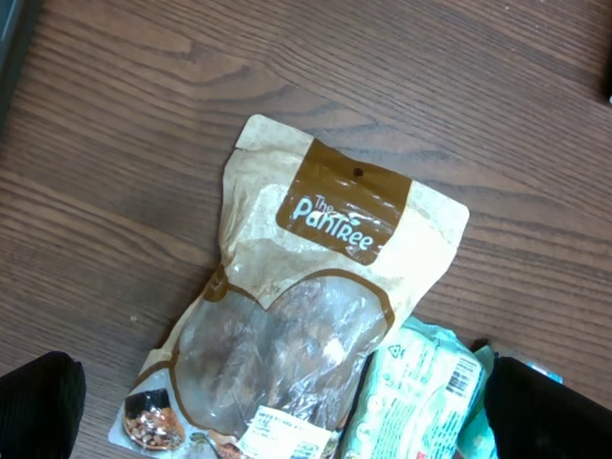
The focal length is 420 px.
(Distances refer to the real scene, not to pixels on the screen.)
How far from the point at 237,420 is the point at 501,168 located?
0.794 feet

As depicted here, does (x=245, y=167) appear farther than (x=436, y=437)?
No

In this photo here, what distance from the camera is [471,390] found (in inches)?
10.94

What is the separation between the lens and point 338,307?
252 mm

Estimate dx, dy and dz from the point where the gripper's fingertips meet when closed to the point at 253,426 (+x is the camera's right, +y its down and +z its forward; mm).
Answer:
(-24, 83, 148)

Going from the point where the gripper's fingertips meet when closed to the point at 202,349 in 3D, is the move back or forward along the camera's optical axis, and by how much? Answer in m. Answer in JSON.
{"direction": "forward", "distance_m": 0.147}

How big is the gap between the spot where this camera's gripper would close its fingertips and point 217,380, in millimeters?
161

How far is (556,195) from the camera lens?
1.001 feet

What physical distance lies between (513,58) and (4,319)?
0.386m

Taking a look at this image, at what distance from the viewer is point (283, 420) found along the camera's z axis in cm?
24.7

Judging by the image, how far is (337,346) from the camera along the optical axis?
25.4 centimetres

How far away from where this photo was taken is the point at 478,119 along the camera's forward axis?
0.964 ft

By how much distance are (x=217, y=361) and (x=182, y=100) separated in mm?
166

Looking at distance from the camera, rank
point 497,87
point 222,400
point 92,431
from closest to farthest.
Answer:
point 222,400
point 92,431
point 497,87

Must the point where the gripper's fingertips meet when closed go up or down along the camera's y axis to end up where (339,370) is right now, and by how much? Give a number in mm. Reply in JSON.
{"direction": "down", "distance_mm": 53}

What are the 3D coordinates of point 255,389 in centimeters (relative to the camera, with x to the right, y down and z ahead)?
(-3.0, 9.4, 24.1)

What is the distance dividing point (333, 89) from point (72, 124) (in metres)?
0.172

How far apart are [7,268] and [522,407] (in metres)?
0.292

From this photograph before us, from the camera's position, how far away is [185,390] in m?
0.243

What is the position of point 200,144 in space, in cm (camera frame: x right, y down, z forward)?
(-6.9, -5.6, 26.8)

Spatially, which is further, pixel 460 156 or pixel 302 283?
pixel 460 156

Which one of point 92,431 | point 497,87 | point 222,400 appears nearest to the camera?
point 222,400

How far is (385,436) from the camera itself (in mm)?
271

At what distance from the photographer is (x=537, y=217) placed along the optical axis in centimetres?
30.4

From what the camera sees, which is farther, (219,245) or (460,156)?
(460,156)

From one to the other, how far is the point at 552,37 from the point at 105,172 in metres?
0.319

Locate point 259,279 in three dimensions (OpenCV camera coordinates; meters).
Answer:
(-0.027, 0.029, 0.239)
